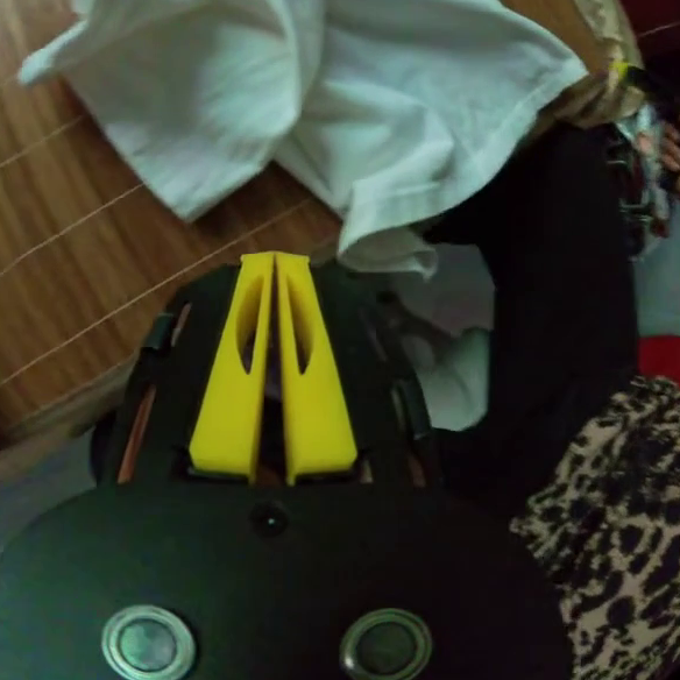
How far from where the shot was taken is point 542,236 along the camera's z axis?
516mm

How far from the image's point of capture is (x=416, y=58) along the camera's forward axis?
0.957ft

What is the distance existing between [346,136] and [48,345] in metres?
0.350

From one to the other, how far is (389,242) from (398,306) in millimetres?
870

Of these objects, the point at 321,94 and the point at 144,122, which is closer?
the point at 144,122

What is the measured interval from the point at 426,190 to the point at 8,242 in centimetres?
39.0

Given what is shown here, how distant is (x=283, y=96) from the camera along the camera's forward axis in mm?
225

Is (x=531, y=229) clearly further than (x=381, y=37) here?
Yes

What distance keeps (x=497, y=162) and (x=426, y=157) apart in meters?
0.152

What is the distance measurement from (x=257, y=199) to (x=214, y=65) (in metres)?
0.132

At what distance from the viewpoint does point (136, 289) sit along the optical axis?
9.75 inches

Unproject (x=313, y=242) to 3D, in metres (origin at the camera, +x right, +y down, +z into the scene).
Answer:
(-0.024, -0.092, 0.302)

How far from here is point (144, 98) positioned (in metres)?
0.196

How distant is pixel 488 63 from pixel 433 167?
0.259 meters

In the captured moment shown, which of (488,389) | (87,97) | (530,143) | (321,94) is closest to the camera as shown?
(87,97)

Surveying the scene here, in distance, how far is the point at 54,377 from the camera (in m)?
0.232

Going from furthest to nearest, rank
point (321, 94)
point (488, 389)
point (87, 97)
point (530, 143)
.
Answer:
point (488, 389) → point (530, 143) → point (321, 94) → point (87, 97)

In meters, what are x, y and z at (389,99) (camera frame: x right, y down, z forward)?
(0.059, -0.224, 0.261)

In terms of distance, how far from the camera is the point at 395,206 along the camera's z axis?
0.259 meters

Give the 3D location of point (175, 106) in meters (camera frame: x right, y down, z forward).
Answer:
(-0.137, -0.199, 0.208)

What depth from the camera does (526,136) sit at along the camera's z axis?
420mm

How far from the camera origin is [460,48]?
314 millimetres
